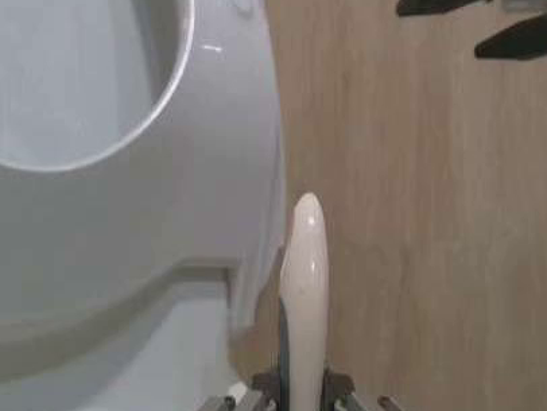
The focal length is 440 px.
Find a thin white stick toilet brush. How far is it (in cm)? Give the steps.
Pixel: (305, 311)
Endpoints: (282, 315), (328, 315)
Span in pixels = 328 − 282 = 46 px
True span ≈ 1.9 cm
Depth = focal length × true span ÷ span in pixels = 440 × 1.9 ÷ 46 = 18.2 cm
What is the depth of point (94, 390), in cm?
27.5
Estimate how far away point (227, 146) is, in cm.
31.6
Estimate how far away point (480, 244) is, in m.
0.545
